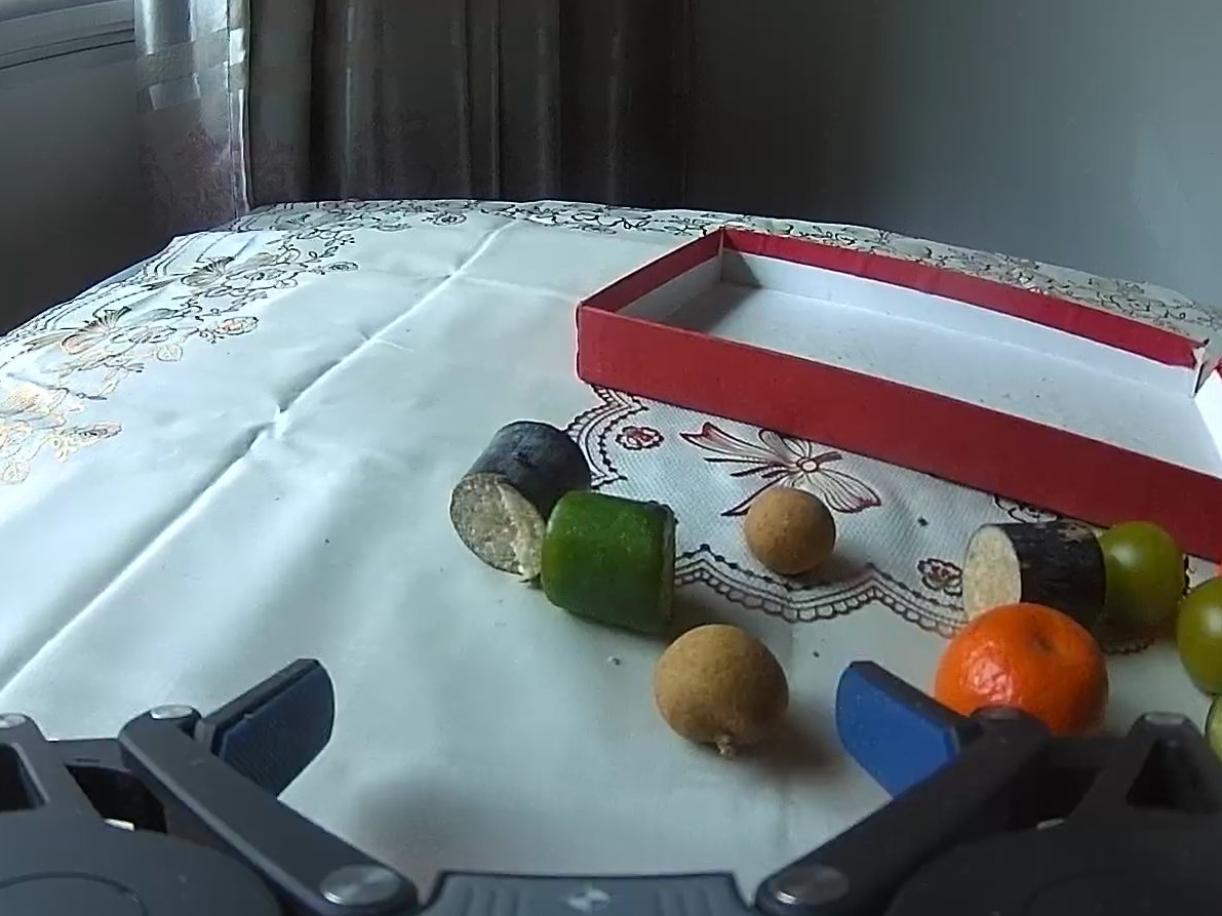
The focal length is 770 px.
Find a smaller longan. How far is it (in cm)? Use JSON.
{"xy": [788, 523], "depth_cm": 21.6}
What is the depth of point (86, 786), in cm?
8.0
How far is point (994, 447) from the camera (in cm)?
25.0
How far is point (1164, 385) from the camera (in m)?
0.349
